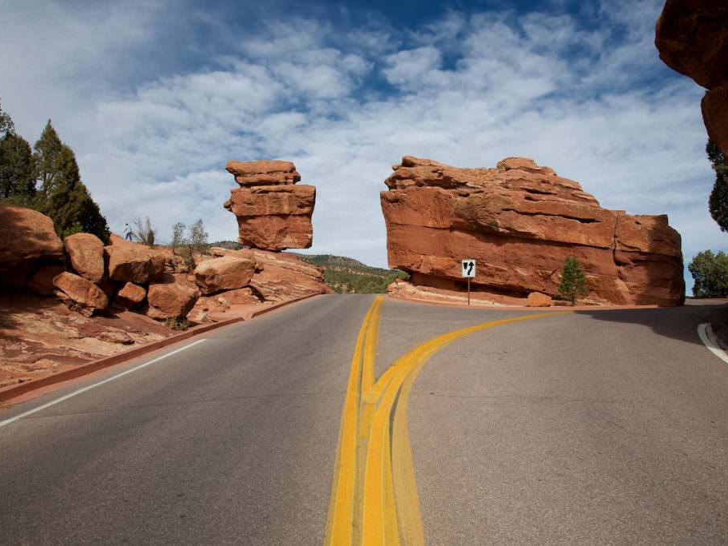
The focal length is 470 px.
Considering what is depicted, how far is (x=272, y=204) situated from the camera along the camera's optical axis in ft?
143

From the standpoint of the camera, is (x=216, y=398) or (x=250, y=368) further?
(x=250, y=368)

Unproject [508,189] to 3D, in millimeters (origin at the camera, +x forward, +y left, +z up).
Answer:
(37357, -11517, 6612)

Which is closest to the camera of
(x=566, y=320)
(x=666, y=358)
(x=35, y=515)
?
(x=35, y=515)

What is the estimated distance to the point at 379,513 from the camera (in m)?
3.12

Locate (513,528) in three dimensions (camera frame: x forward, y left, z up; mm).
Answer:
(2873, -915, -1563)

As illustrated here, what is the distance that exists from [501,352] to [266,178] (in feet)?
127

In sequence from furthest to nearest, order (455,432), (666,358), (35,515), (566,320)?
(566,320) > (666,358) > (455,432) > (35,515)

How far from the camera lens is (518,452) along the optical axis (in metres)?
4.06

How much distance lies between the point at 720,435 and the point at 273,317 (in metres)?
16.7

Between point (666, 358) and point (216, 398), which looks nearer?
point (216, 398)

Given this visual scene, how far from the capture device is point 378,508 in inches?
126

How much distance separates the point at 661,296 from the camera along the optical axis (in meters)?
33.6

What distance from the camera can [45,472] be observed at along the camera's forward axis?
13.8ft

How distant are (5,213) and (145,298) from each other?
4.37 meters

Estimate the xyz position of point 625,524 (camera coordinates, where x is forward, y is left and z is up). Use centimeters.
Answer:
(289, -161, -155)

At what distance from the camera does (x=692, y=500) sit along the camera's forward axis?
3.17 meters

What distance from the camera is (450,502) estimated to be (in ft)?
10.6

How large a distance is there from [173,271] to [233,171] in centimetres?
1717

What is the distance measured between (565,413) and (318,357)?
5.07 m

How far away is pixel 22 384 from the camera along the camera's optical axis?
747 cm

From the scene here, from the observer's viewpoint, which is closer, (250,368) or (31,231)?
(250,368)

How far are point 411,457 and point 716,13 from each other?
40.9ft
